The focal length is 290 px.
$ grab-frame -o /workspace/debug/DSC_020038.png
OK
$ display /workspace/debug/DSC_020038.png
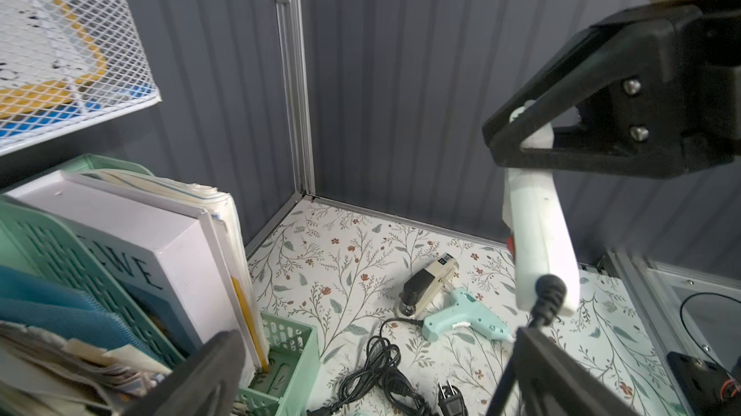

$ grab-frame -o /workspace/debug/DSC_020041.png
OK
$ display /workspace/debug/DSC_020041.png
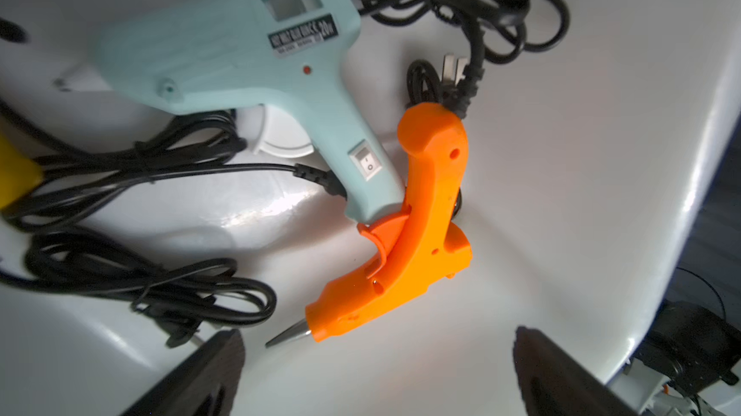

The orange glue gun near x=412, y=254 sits 6 centimetres from the gripper's fingertips.
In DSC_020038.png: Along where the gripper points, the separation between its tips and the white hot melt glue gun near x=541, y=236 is 4 centimetres.
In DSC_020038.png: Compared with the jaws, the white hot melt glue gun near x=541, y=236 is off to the right.
